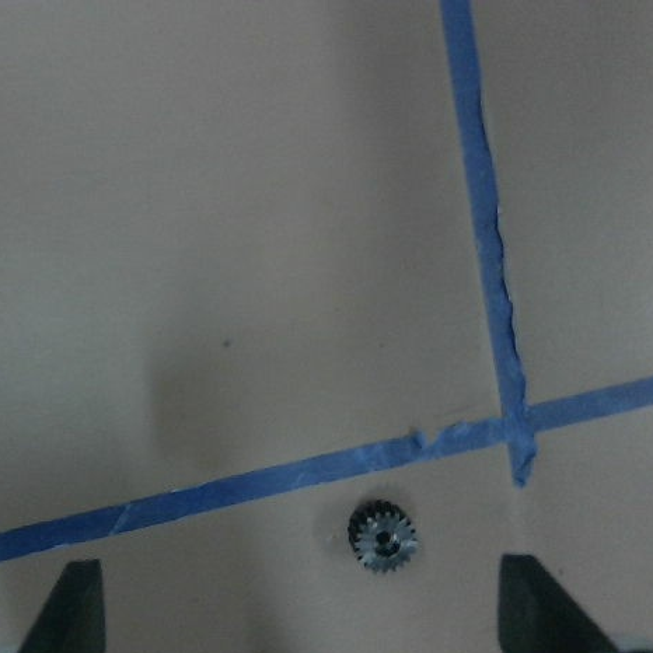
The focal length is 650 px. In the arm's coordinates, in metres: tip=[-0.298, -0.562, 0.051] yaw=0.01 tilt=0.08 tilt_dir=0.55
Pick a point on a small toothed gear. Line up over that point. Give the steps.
Small toothed gear: at (380, 528)
Where the gripper would land: (272, 493)
Error right in the picture ≈ 0.036 m
Error up in the picture ≈ -0.012 m
Picture right, in the arm's axes = (cos(yaw), sin(yaw)) = (cos(0.01), sin(0.01)) = (1.000, 0.010)
Picture up, in the arm's axes = (-sin(yaw), cos(yaw)) = (-0.010, 1.000)
Move = error right × picture right + error up × picture up = 0.036 × (1.000, 0.010) + (-0.012) × (-0.010, 1.000) = (0.036, -0.012) m
Target = tip + move = (-0.298, -0.562) + (0.036, -0.012) = (-0.262, -0.574) m
Length of the move = √(0.036² + (-0.012)²) = 0.038 m
Lined up to begin with (within 0.02 m)? 0.038 ≥ 0.02, so no
